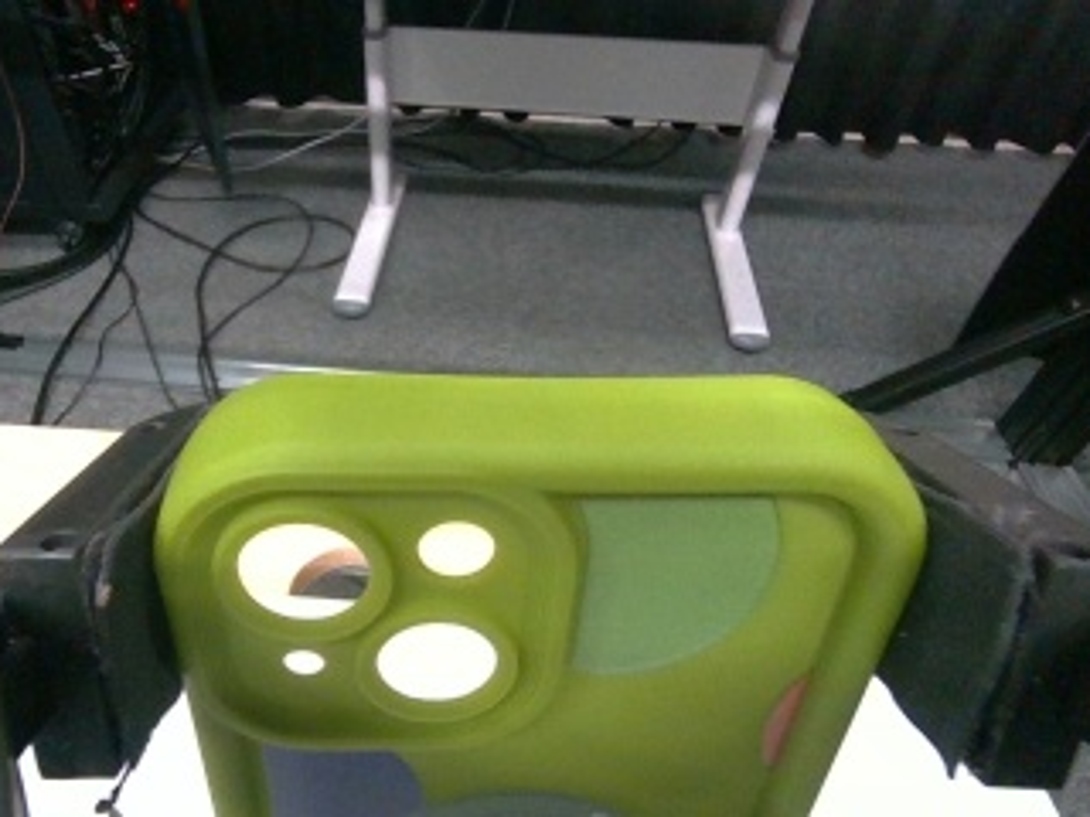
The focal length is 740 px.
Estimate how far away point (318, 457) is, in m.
0.067
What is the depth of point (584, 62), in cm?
140.4
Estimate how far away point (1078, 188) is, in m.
0.985
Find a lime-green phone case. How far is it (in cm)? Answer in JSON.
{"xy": [536, 590], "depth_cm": 7.3}
